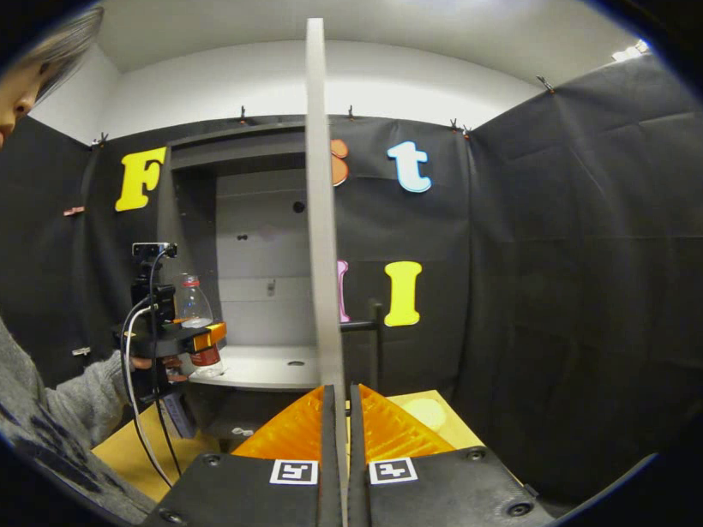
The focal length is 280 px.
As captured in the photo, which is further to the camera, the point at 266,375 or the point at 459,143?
the point at 459,143

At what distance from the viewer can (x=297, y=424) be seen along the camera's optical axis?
0.301 feet

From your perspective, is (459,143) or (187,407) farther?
(459,143)

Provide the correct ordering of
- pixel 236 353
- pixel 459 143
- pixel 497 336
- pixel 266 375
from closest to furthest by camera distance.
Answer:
pixel 266 375, pixel 236 353, pixel 497 336, pixel 459 143

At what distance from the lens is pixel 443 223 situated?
1.129m

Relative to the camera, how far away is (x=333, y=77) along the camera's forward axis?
1.107m

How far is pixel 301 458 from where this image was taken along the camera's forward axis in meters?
0.068

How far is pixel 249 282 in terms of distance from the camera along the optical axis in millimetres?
777

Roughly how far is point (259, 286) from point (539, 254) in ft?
3.178

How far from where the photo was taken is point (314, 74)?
0.133 m

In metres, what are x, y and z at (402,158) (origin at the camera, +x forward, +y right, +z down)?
(1.108, 0.227, -0.521)

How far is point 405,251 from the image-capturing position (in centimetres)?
111.5

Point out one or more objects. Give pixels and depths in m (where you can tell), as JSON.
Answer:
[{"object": "cabinet door", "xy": [320, 204], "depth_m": 0.140}, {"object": "bench", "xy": [131, 452]}, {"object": "coaster", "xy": [427, 414], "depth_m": 0.681}]

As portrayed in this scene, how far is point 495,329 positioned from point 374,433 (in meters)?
1.137

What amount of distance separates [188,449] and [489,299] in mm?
1307

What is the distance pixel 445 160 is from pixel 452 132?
0.679 ft

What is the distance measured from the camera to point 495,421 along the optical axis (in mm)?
913

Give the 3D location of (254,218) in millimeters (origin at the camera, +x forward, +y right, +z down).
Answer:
(778, -291, -155)
